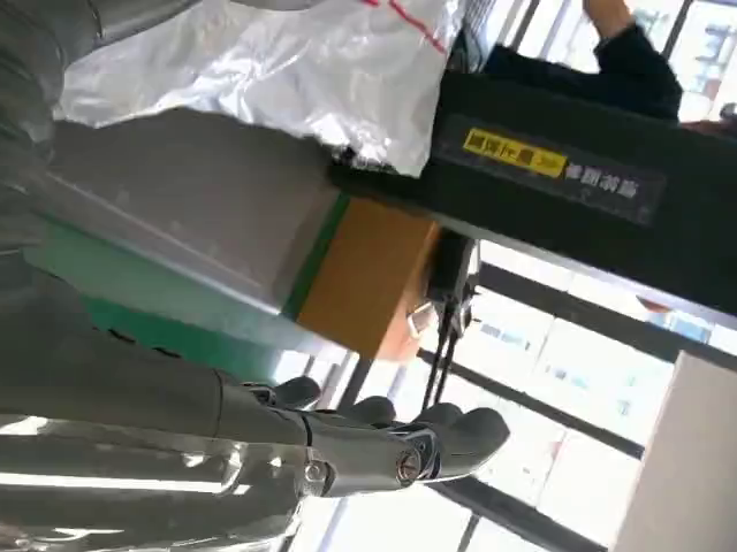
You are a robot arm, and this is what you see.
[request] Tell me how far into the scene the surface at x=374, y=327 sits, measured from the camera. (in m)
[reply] 0.575 meters.
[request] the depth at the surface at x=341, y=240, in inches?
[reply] 23.4 inches.
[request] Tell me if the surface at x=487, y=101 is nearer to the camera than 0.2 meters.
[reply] No.
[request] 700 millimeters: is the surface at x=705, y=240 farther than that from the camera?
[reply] No.
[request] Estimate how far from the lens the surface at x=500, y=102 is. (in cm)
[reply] 45.6 centimeters.
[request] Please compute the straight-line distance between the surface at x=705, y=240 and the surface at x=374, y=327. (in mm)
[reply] 332 millimeters.
